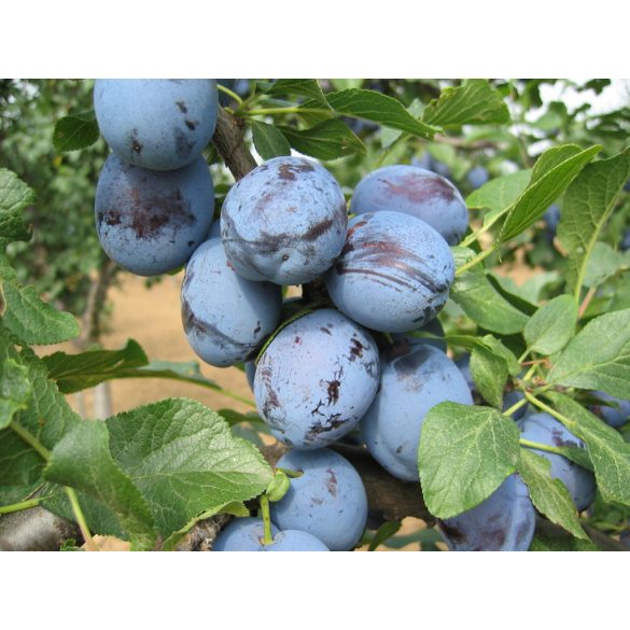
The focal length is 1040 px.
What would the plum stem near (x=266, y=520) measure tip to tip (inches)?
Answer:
0.7
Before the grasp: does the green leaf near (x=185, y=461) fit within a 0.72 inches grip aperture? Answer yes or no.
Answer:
no
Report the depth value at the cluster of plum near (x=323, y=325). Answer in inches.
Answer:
14.8
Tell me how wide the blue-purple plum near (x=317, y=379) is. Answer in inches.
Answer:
1.7
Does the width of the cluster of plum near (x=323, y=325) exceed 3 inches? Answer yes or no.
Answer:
yes
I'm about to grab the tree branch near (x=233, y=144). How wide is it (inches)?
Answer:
0.4
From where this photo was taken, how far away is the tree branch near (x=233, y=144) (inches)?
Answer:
15.6
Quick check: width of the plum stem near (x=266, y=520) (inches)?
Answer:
0.1
